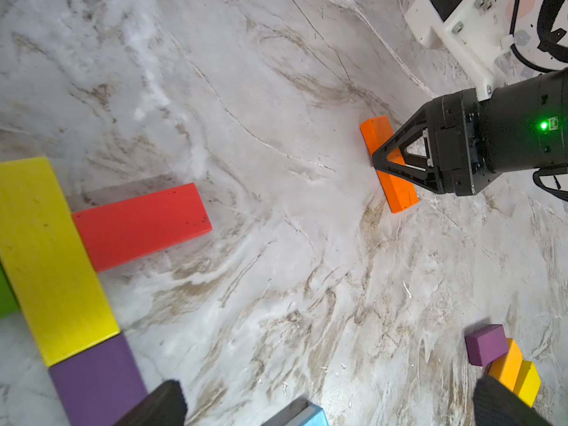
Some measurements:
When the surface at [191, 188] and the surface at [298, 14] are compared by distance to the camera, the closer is the surface at [191, 188].
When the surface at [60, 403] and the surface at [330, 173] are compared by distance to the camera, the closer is the surface at [60, 403].
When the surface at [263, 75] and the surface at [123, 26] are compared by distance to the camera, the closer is the surface at [123, 26].
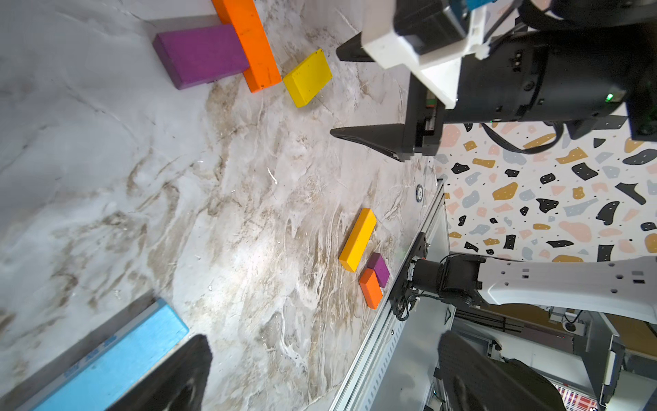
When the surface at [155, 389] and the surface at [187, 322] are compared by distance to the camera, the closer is the surface at [155, 389].
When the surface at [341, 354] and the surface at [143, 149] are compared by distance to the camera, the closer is the surface at [143, 149].
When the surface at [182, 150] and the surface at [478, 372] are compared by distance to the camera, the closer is the surface at [478, 372].
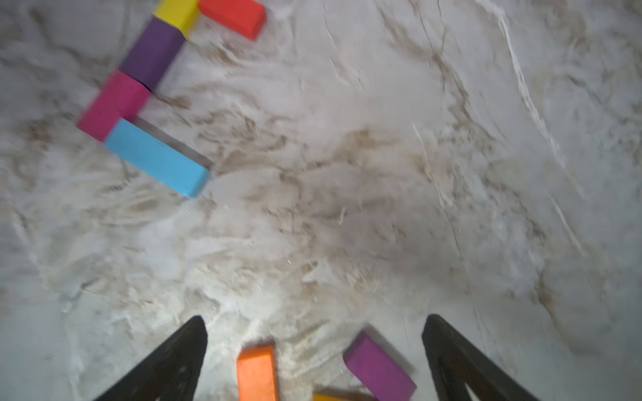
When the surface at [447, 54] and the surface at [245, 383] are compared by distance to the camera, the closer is the surface at [245, 383].
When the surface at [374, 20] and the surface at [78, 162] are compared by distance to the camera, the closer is the surface at [78, 162].
